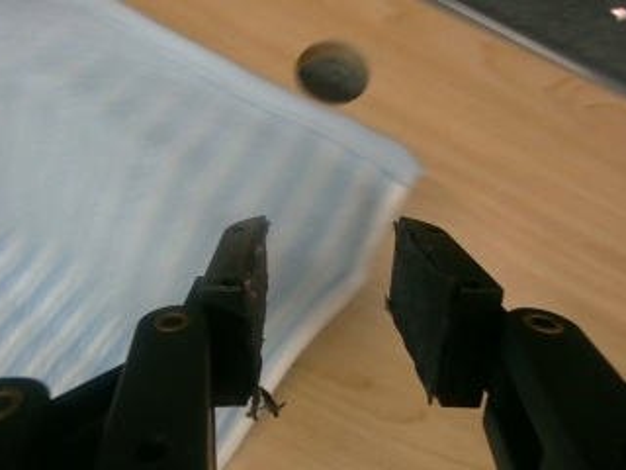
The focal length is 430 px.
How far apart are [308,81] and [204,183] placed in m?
0.099

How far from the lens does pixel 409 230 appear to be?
0.097 metres

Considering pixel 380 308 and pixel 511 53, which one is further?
pixel 511 53

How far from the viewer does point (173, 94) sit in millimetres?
272

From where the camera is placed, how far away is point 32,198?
0.805 ft

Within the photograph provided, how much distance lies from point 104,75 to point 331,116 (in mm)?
152

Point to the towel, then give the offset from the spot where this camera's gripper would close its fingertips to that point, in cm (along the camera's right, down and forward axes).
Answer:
[100, 167], offset (-13.3, -4.8, 14.2)

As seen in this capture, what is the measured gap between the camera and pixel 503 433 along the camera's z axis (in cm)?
6.8

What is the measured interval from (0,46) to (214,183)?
6.87 inches

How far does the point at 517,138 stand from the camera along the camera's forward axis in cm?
28.9

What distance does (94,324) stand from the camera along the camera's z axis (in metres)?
0.231

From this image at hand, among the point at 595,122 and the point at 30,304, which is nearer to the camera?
the point at 30,304

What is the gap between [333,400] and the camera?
0.765 ft

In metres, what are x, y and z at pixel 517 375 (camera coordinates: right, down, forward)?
(0.030, 0.021, 0.065)

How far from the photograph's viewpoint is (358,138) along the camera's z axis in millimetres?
277

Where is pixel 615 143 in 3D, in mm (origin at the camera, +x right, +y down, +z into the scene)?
(202, -61, 295)

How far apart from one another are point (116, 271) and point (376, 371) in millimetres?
159

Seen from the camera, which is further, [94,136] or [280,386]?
[94,136]
